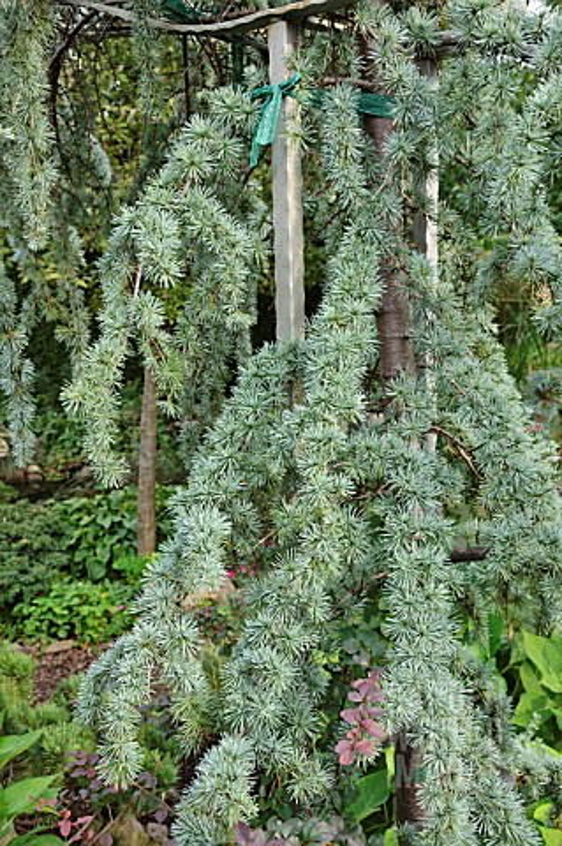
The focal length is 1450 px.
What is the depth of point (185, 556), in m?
2.03
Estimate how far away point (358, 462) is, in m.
2.11
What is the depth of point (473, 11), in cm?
204.2
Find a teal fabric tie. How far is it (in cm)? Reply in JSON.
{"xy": [314, 99], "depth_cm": 221.9}
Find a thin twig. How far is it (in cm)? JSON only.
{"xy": [460, 448], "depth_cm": 222.4}
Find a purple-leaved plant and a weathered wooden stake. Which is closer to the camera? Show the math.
Purple-leaved plant: pixel (363, 719), depth ≈ 206.6 cm
Weathered wooden stake: pixel (428, 242), depth ≈ 243.9 cm
Compare the depths: 206.6 < 243.9
Closer: purple-leaved plant
